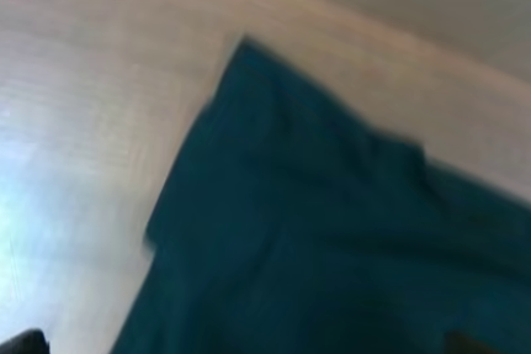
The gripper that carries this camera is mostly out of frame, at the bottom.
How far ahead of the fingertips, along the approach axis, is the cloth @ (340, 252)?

16.8 cm

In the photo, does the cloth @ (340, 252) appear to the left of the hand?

No

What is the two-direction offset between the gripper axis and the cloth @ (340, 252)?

Right: 6.6 cm, then down: 7.9 cm

